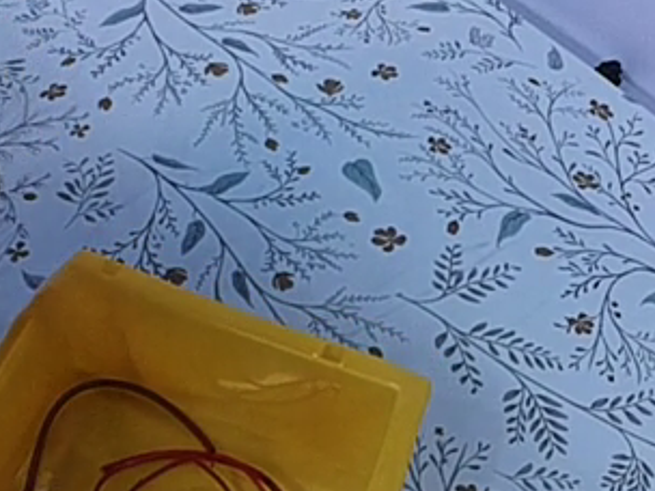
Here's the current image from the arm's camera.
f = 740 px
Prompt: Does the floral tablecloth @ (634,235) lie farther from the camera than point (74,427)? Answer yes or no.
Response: Yes

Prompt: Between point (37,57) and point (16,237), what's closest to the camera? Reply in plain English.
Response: Point (16,237) sits closer.

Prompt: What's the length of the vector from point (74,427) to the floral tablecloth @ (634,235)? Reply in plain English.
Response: Looks like 12.3 in.

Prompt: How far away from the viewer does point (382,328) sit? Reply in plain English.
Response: Close to 13.5 in.

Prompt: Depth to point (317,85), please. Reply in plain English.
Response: The camera is 17.9 in from point (317,85).

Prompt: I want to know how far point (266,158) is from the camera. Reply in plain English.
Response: It's 16.2 in away.

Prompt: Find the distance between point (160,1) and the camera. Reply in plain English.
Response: 20.1 in, roughly.

